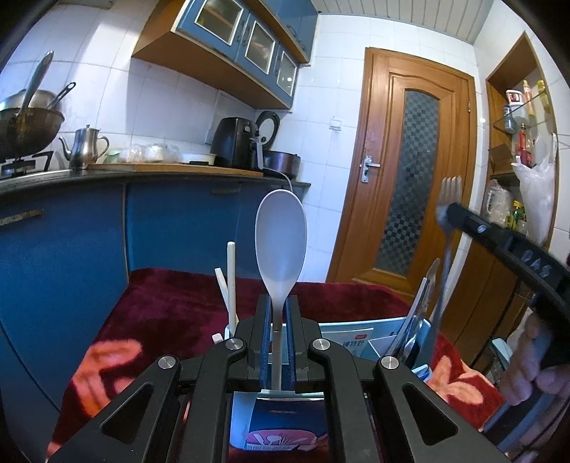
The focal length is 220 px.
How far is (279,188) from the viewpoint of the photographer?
3.679 feet

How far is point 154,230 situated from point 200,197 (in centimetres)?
18.3

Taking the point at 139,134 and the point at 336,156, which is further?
the point at 336,156

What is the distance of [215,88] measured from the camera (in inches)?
41.27

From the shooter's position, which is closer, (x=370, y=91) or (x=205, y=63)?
(x=205, y=63)

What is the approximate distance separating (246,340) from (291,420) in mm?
72

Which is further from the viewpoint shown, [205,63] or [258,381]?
[205,63]

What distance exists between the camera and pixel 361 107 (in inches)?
46.93

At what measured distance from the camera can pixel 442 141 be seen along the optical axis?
3.369 ft

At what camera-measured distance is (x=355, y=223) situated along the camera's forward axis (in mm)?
1386

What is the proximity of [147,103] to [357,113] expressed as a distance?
49.65 inches

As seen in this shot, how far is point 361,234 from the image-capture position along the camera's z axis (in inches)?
54.55

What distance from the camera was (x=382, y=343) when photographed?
0.607 feet

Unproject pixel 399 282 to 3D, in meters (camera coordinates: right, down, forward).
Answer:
(0.827, 0.269, 1.349)

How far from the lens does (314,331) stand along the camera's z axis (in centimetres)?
9.0

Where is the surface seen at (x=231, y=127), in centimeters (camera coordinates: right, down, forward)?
(-24.7, -58.5, 98.1)

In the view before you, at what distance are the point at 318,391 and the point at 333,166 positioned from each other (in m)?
1.478
